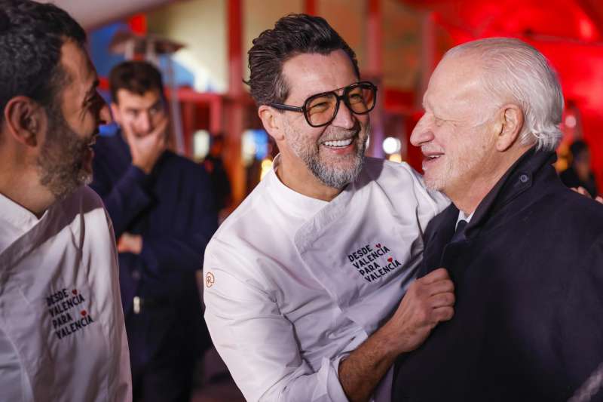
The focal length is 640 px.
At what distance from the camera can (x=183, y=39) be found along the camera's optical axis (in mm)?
13828

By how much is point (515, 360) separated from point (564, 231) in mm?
322

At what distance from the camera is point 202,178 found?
2.96m

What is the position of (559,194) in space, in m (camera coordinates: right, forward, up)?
(0.63, 1.56, 0.01)

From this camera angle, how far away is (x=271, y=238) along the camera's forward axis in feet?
6.44

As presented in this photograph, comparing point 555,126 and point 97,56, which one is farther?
point 97,56

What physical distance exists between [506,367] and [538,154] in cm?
53

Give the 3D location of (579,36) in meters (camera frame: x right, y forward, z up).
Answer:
(6.37, 14.71, 3.77)

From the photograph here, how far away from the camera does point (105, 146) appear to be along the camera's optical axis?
291 cm

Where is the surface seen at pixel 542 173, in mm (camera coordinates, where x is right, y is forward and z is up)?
(602, 1604, 70)

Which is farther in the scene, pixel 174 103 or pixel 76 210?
pixel 174 103

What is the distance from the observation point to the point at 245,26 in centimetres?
1447

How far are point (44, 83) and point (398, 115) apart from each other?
1629cm

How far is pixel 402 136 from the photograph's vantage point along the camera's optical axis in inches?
682

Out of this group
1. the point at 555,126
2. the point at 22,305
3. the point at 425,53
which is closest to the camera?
the point at 22,305

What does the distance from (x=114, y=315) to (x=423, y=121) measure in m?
0.97

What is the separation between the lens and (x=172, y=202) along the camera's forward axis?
2.86 metres

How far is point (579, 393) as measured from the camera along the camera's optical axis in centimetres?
140

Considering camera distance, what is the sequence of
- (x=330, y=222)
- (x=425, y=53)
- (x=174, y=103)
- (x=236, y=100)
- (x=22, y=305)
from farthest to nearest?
(x=425, y=53), (x=236, y=100), (x=174, y=103), (x=330, y=222), (x=22, y=305)

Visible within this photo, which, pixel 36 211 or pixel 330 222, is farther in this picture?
pixel 330 222

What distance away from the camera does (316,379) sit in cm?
174

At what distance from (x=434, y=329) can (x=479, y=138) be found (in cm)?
51

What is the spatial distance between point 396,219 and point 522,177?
1.78 feet
